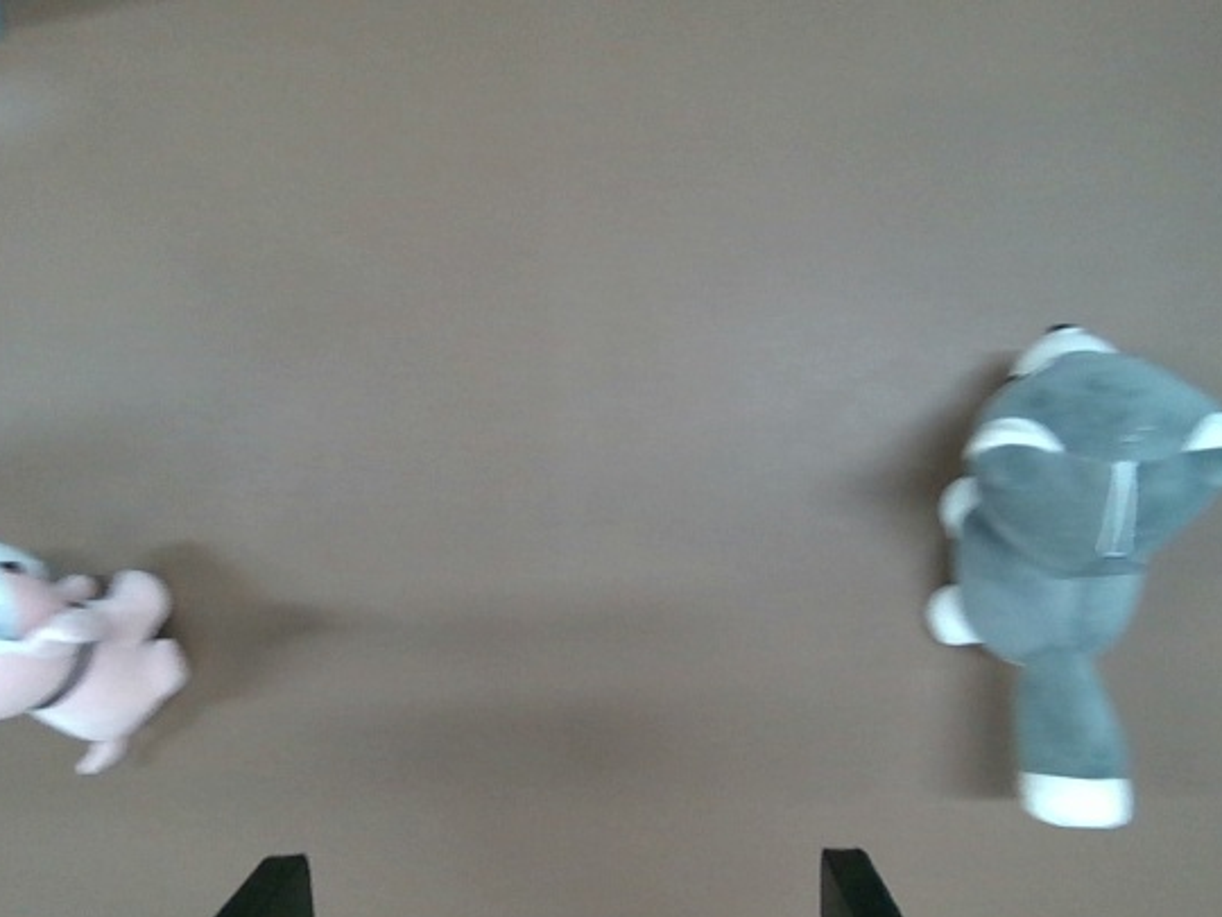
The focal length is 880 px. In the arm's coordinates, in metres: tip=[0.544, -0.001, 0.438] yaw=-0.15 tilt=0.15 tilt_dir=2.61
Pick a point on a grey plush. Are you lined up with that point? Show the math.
Grey plush: at (1096, 453)
Going straight down, the gripper lands at: (694, 594)
Gap right in the image ≈ 0.203 m
Gap up in the image ≈ 0.085 m
Image right, in the arm's axes = (cos(yaw), sin(yaw)) = (cos(-0.15), sin(-0.15)) = (0.989, -0.149)
Image up, in the arm's axes = (-sin(yaw), cos(yaw)) = (0.149, 0.989)
Move = gap right · image right + gap up · image up = 0.203 · (0.989, -0.149) + 0.085 · (0.149, 0.989) = (0.213, 0.054) m
New position = tip + move = (0.544, -0.001) + (0.213, 0.054) = (0.757, 0.053) m
Length of the move = √(0.213² + 0.054²) = 0.220 m
Lined up (within 0.02 m)? 0.220 ≥ 0.02, so no
